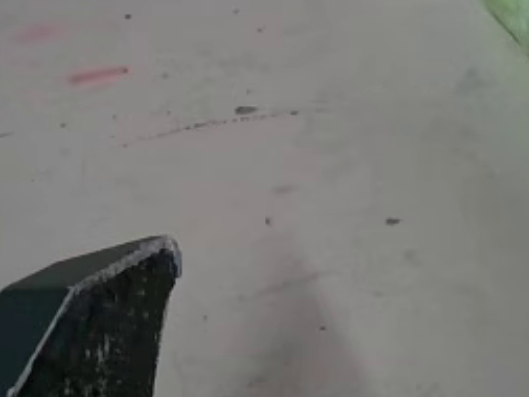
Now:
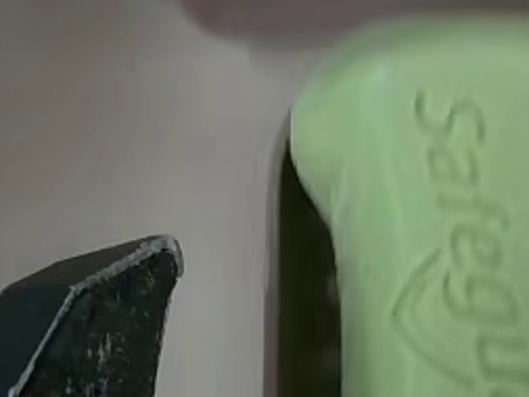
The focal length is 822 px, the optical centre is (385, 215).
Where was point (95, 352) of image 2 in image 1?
on the gripper
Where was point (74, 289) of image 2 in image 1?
on the gripper
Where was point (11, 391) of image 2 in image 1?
on the gripper
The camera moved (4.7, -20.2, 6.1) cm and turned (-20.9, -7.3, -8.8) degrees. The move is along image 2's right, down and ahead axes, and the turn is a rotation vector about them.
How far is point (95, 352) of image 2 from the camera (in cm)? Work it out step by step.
In image 1: it moves with the camera, so can't triangulate
Depth by eye ≈ 7.4 cm
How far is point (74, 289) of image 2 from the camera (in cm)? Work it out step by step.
In image 1: it moves with the camera, so can't triangulate
Depth by eye ≈ 7.2 cm
